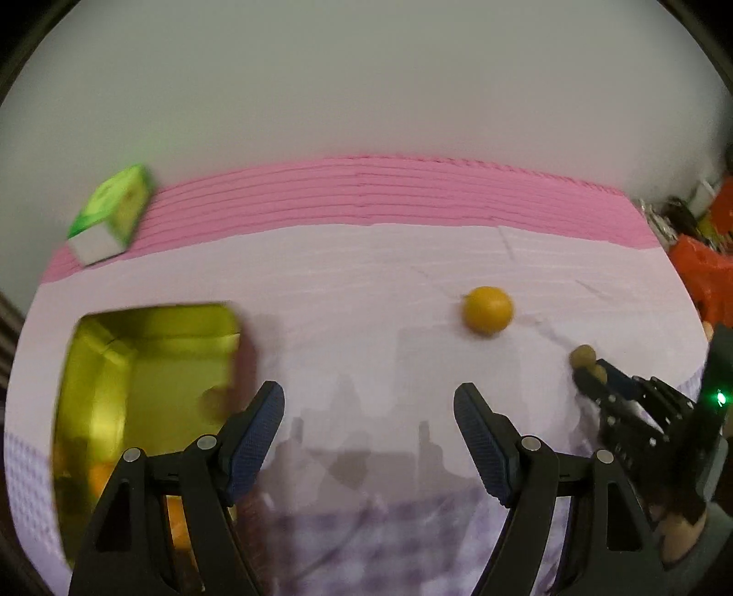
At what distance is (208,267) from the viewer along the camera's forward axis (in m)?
0.240

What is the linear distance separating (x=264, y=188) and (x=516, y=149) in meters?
0.379

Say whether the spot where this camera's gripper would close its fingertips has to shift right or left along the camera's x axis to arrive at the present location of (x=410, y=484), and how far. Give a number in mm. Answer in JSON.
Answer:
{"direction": "right", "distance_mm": 28}

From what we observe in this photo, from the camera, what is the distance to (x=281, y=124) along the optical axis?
11.42 inches

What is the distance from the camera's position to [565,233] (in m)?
0.307

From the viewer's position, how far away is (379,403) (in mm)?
185

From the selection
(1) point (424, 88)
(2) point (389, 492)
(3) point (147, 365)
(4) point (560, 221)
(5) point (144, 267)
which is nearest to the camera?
(2) point (389, 492)

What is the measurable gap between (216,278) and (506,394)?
26.6 cm

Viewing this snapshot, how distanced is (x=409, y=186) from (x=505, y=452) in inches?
12.44

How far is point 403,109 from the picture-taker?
0.296 meters

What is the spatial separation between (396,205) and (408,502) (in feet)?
0.921

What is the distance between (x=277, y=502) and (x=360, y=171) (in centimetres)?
35.3

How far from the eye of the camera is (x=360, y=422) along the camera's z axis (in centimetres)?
17.7

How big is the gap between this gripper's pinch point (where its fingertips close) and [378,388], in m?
0.064

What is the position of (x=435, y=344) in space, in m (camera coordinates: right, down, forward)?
(0.052, 0.026, 0.211)

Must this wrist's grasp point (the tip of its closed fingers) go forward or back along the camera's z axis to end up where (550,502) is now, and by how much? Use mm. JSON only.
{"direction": "back", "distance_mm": 85}

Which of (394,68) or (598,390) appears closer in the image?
(598,390)

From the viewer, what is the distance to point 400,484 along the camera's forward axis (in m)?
0.155

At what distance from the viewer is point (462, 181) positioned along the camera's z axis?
0.334 meters

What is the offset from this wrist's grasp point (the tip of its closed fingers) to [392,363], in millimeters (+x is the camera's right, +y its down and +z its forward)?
(18, 3, 71)

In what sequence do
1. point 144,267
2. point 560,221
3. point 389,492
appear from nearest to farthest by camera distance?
point 389,492 → point 144,267 → point 560,221

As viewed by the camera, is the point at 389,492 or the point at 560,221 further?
the point at 560,221

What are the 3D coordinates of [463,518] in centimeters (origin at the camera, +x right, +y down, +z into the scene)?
(6.4, 13.8, 14.1)

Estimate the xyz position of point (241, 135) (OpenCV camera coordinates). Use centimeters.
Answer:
(-16.4, -22.8, 29.0)

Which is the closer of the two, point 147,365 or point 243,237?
point 147,365

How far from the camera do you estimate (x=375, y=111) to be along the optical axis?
0.296m

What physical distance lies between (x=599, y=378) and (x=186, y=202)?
48.9cm
